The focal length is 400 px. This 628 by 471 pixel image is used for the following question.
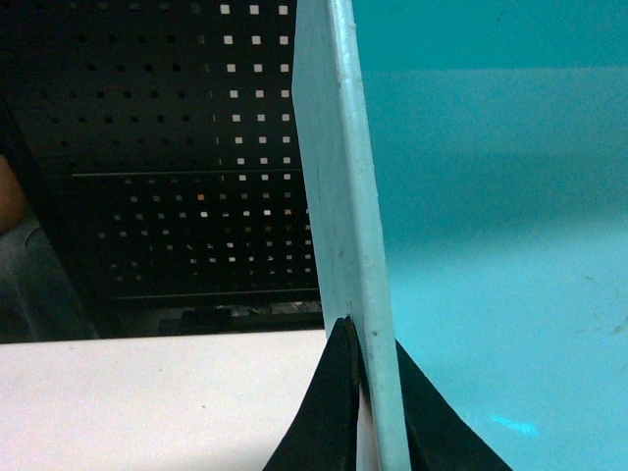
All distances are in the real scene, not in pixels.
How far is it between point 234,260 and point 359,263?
69.2 cm

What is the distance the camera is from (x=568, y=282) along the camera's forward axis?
0.585ft

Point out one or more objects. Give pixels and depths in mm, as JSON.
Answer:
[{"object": "black perforated panel", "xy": [196, 148], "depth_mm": 585}]

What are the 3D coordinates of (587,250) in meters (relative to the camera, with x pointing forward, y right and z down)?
(0.183, 0.122, 0.003)

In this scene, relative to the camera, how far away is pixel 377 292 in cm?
6.8

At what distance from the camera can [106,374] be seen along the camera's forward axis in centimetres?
37.8

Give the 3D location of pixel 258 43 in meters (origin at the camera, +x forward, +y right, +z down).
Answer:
(0.497, -0.081, -0.254)

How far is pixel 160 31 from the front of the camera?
1.579ft

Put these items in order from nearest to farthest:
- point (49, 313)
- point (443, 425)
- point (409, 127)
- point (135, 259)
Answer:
point (443, 425), point (409, 127), point (135, 259), point (49, 313)

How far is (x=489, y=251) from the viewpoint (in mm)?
173

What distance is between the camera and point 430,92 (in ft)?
0.536

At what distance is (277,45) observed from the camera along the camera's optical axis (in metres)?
0.497

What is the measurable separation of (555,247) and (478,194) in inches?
1.79

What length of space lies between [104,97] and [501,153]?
531 mm

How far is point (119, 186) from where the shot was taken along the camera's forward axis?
0.610 m

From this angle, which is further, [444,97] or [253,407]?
[253,407]

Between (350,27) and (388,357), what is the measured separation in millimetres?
56
